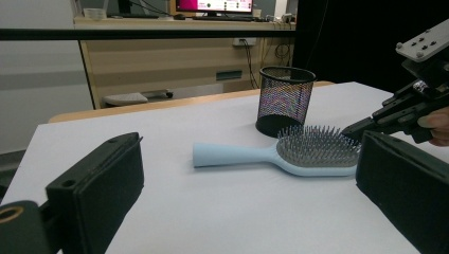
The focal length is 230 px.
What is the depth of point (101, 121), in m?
0.406
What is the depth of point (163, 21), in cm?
132.8
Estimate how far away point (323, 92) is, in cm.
60.1
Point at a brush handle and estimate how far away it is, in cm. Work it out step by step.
Location: (212, 155)
Edges: (193, 155), (268, 155)
Size in the image = 268 − 193 = 75 px
Real size ≈ 9.7 cm
Distance = focal length × real size / size in the image = 230 × 9.7 / 75 = 29.7 cm
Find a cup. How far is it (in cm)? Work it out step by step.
Location: (287, 82)
Edges: (259, 100), (308, 104)
Size in the image = √((308 − 259)² + (104 − 100)²) = 49 px
Real size ≈ 7.6 cm
Distance = focal length × real size / size in the image = 230 × 7.6 / 49 = 35.7 cm
